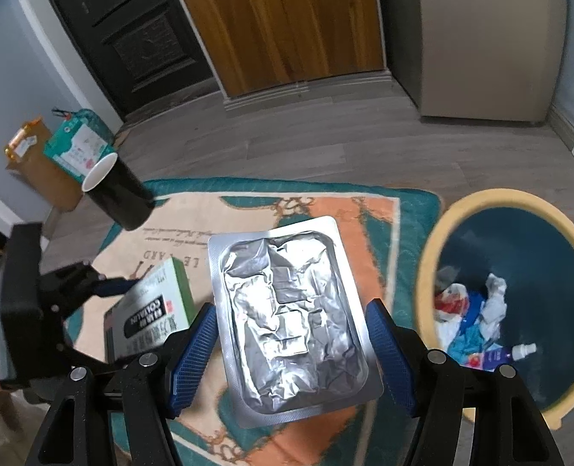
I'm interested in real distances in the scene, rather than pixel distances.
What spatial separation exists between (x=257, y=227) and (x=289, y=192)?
0.201ft

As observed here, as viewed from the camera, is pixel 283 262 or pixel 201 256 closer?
pixel 283 262

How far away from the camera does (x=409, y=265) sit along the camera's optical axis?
24.2cm

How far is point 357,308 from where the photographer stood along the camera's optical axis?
0.118 meters

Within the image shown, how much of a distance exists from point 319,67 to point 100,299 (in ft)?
3.016

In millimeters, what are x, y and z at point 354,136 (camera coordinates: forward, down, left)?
(733, -291, -199)

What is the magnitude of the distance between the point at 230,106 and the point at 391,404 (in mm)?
1050

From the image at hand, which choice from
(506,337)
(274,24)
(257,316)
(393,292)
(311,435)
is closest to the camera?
(257,316)

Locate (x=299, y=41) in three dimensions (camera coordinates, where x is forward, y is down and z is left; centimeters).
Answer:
(70.6, -63.9, -3.6)

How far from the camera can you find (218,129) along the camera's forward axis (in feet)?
3.167

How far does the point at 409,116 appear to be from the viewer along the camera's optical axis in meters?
0.732

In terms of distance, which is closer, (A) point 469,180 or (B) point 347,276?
(B) point 347,276

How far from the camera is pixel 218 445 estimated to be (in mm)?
192

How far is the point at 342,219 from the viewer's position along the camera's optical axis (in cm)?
29.7

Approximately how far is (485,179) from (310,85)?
2.220 feet

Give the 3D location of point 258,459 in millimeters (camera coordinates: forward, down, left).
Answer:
(176, 209, 29)

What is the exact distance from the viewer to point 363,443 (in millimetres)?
165

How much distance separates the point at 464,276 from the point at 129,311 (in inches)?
17.93

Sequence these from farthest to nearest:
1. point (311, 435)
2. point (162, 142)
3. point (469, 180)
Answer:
point (162, 142)
point (469, 180)
point (311, 435)

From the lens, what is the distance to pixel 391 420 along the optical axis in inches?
6.69

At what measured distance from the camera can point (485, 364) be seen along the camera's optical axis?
27.4 centimetres

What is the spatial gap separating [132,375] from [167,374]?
0.012 m

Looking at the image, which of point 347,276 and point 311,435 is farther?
point 311,435
